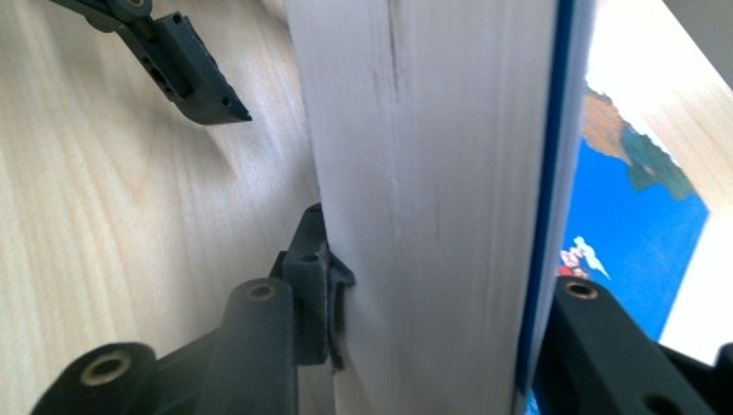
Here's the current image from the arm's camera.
**Is the white page block at pixel (433, 192) nearer the camera than the blue cover at pixel (631, 227), or is it the reverse?**
The white page block

**How far away from the viewer does pixel (44, 293) sit?**
11.4 cm

**What distance separates pixel (652, 199) from the camera?**
24.6 cm

**I want to know how far pixel (659, 338) is from the camera.**
20.0 cm

**How far into the scene is pixel (216, 187), counting from the camera?**
14.6 cm

**How long would a straight line from the white page block at pixel (433, 192) to the blue cover at pixel (631, 227) be?**
22.5 cm

**Let me know the depth of pixel (42, 391).**
10.5 cm

